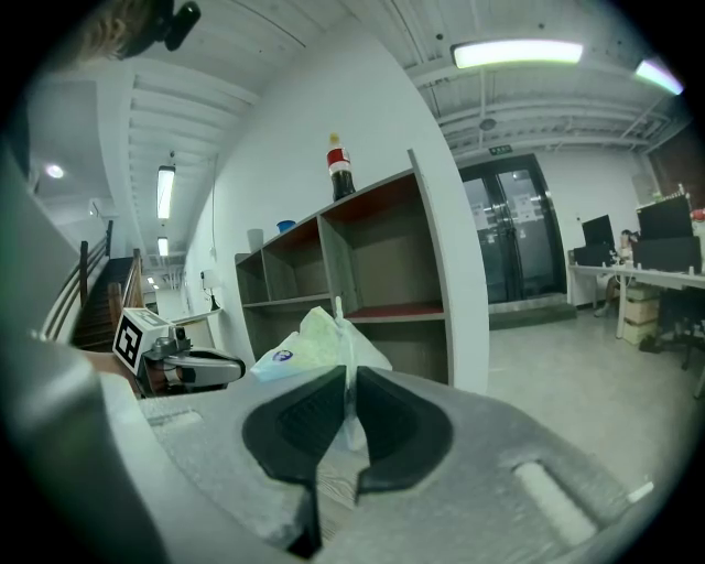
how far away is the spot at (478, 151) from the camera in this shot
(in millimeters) Roughly 1807 millimeters from the viewpoint.
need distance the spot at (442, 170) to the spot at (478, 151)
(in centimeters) That's roughly 284.7 centimeters.
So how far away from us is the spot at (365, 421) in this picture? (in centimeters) Around 9.3 centimeters.
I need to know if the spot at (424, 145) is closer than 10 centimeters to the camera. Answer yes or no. no
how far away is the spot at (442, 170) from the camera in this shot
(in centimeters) The camera is 34.4 centimeters from the spot at (442, 170).
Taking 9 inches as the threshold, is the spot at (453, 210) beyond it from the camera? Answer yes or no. yes
